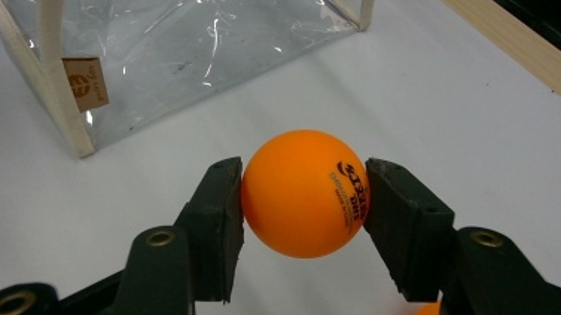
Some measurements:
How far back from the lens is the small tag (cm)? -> 17.7 cm from the camera.
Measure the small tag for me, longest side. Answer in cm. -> Looks like 2.9 cm.
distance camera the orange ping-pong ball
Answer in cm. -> It's roughly 7.3 cm from the lens.
